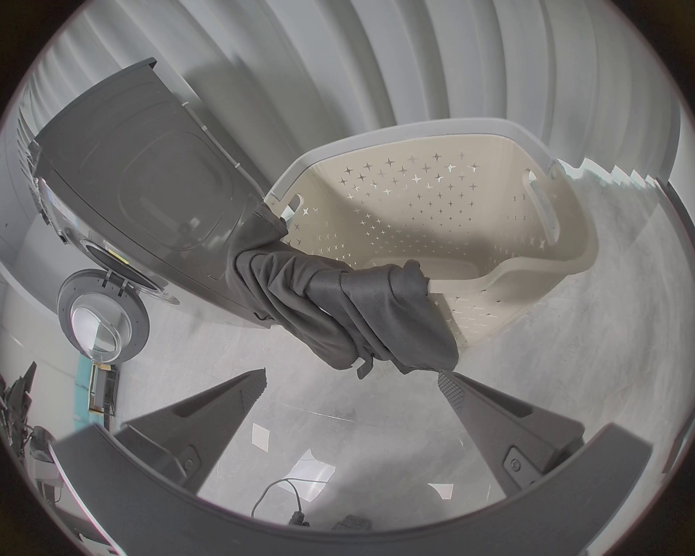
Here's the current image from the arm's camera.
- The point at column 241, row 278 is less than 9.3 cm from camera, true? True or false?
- false
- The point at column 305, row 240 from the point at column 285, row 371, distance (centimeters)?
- 40 cm
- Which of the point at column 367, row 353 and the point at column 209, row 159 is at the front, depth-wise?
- the point at column 367, row 353
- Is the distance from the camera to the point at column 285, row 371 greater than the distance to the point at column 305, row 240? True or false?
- true
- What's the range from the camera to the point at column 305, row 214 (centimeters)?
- 35 cm
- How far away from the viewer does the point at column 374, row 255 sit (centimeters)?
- 56 cm
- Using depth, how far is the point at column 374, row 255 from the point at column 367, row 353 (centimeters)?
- 33 cm
